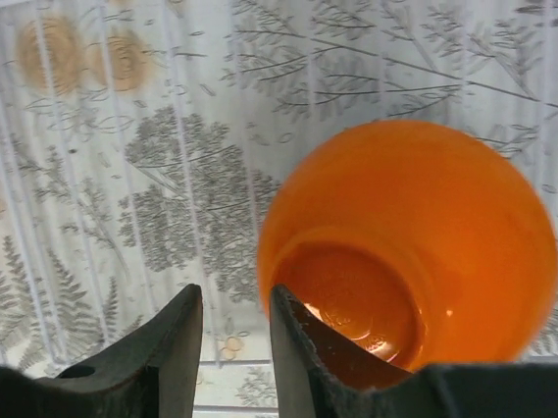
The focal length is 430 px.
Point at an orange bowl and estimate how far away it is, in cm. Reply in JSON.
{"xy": [408, 240], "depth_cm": 13.0}
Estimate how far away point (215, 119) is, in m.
0.215
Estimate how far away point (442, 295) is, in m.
0.126
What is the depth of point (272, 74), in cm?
20.4
